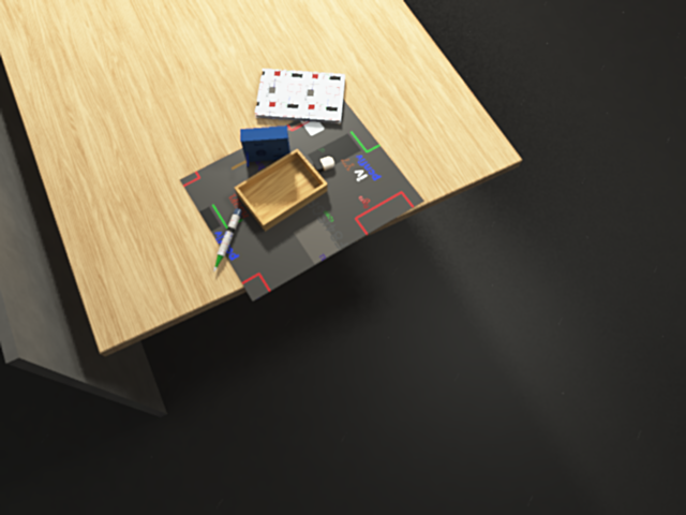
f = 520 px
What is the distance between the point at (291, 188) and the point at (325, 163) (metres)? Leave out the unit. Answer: 0.091
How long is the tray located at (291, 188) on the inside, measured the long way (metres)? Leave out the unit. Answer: 0.148
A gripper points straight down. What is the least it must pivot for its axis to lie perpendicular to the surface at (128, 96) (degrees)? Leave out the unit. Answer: 0
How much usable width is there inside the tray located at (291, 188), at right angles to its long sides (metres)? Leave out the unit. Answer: 0.097
